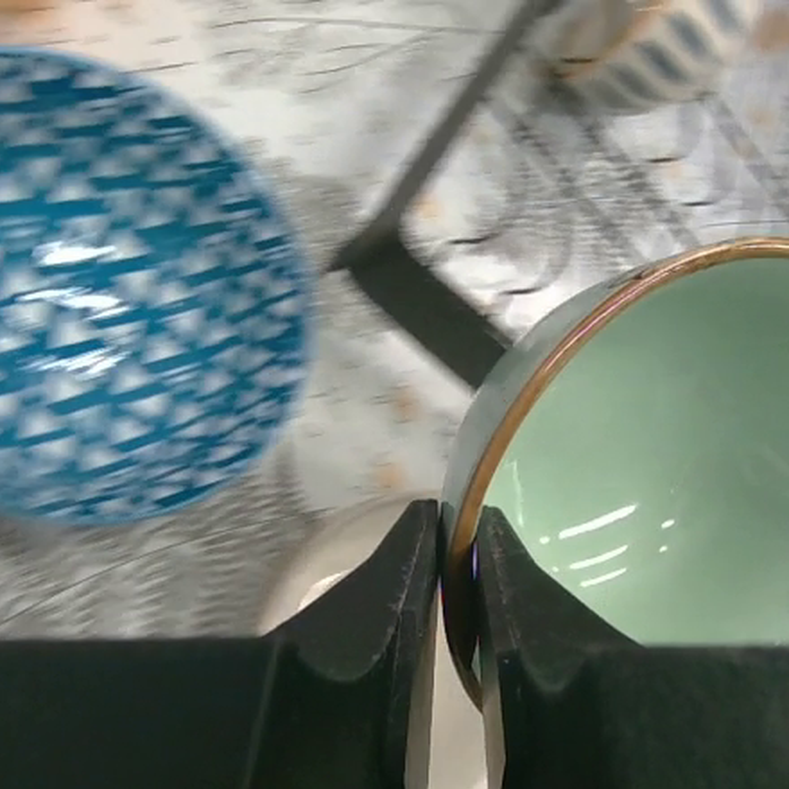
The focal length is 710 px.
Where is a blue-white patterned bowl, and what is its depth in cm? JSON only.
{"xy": [108, 278], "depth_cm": 21.6}
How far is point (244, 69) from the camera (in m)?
0.283
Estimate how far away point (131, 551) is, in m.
0.253
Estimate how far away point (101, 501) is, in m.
0.172
